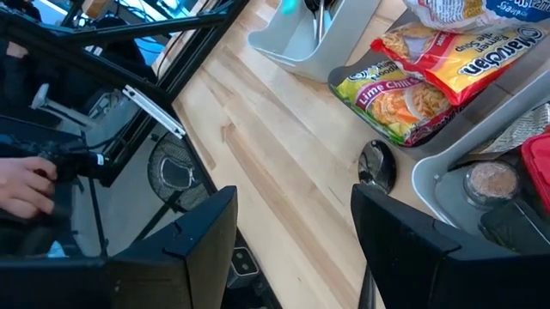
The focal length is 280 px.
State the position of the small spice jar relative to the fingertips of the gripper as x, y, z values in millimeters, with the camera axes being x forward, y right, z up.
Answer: (118, 170, -4)
